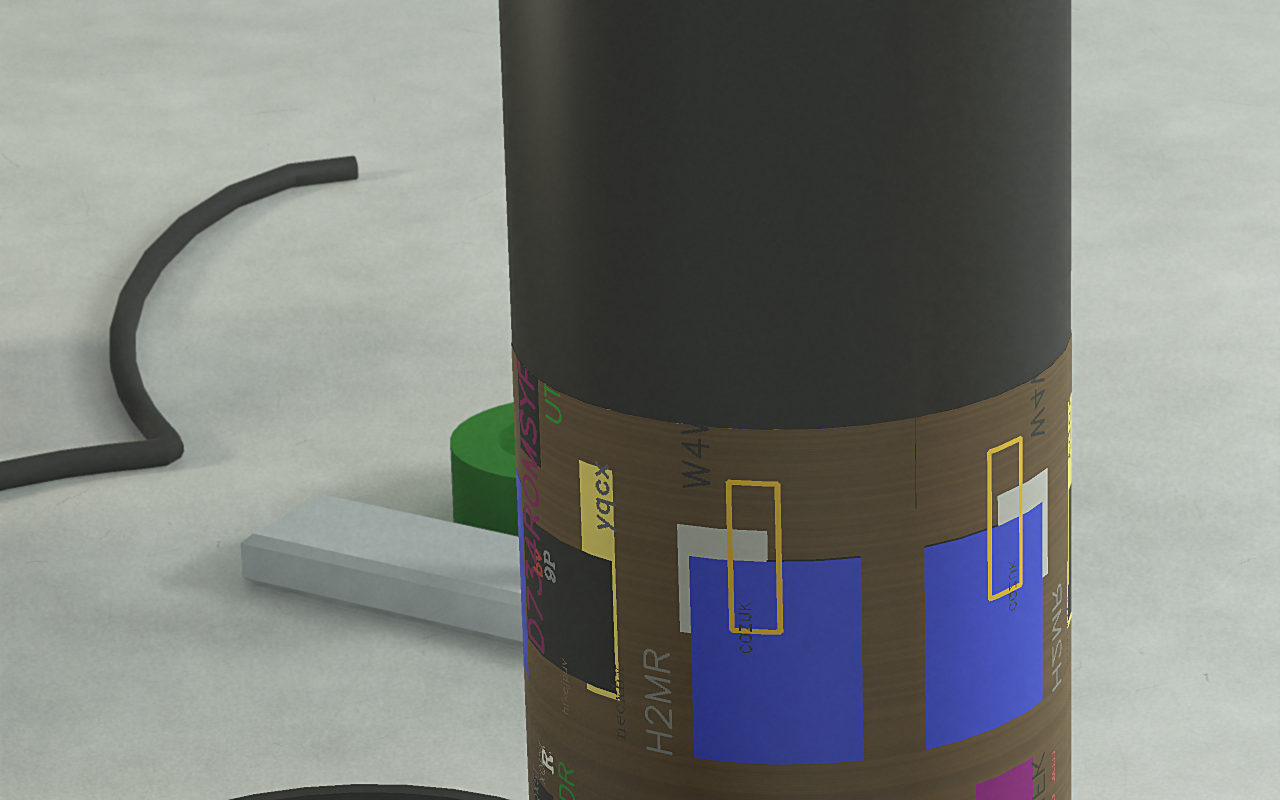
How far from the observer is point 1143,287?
51.21 inches

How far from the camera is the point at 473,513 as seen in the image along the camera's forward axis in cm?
115.0

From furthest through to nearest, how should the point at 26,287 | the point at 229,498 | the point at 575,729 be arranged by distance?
1. the point at 26,287
2. the point at 229,498
3. the point at 575,729

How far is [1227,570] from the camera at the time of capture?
112.8cm

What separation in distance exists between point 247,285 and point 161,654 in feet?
0.771

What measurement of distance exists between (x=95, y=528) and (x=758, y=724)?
1.302 feet

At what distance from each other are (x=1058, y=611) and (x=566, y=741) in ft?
0.263

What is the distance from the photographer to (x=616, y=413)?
790mm

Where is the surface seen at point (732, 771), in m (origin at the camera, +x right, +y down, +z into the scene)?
(0.014, 0.057, 0.802)

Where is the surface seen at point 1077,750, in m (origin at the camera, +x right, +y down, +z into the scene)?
(0.087, 0.070, 1.042)

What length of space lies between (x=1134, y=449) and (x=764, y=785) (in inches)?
16.09

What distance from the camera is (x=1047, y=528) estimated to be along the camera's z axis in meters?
0.811

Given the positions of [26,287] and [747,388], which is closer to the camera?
[747,388]

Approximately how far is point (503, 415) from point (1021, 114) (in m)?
0.406

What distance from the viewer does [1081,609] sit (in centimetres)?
111.0

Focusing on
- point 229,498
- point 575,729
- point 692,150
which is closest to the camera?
point 692,150

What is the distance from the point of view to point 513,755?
41.25 inches

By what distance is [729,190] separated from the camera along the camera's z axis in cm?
76.9

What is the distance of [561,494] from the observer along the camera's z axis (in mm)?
805

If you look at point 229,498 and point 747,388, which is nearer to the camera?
point 747,388

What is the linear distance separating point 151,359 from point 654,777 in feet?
1.588

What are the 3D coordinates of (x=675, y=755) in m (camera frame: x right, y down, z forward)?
(0.005, 0.055, 0.805)

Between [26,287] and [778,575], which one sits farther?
[26,287]
